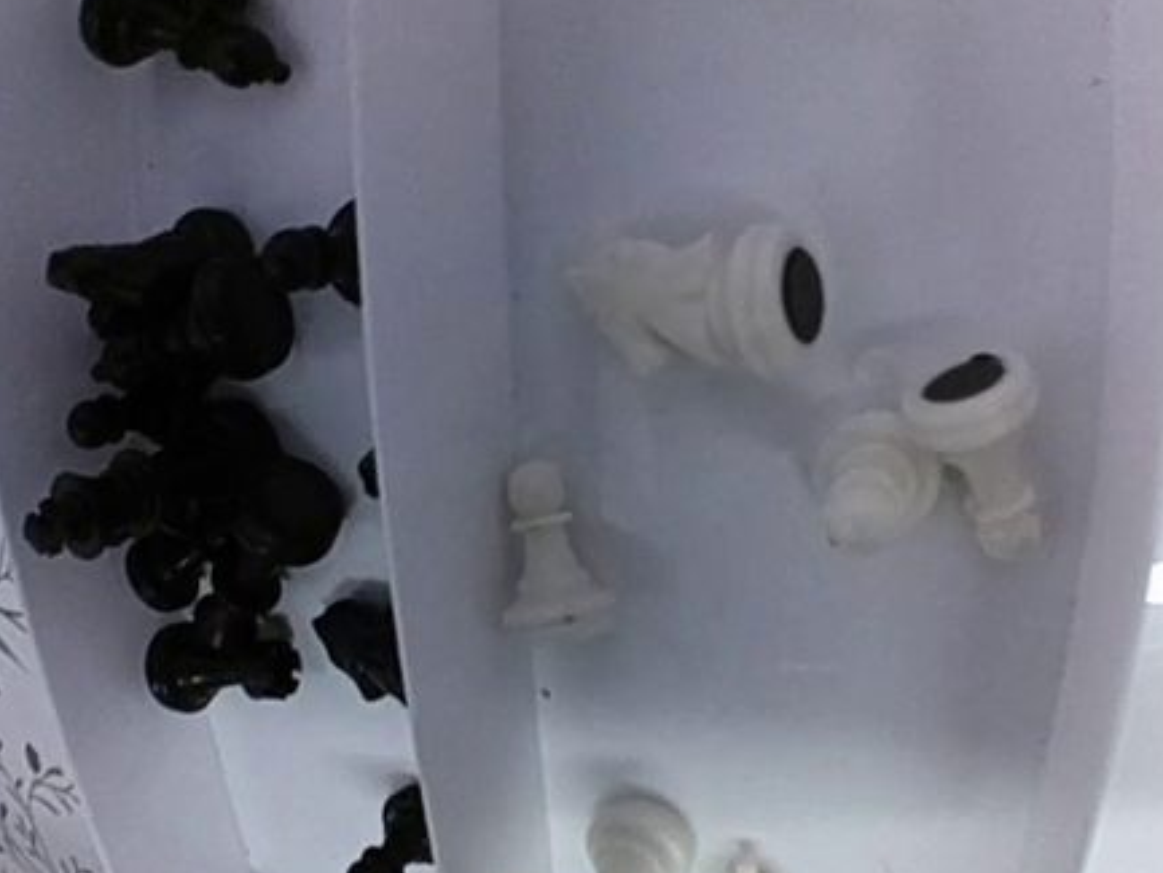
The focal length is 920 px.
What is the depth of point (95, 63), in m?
0.129
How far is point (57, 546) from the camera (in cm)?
11.2
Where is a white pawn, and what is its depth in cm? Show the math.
Position in the image: (562, 605)
Edges: (557, 638), (563, 482)
Size in pixels = √((563 − 557)² + (638 − 482)²) = 156 px
Real size ≈ 2.3 cm
Depth = focal length × real size ÷ size in pixels = 920 × 2.3 ÷ 156 = 13.6 cm
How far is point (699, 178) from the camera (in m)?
0.109
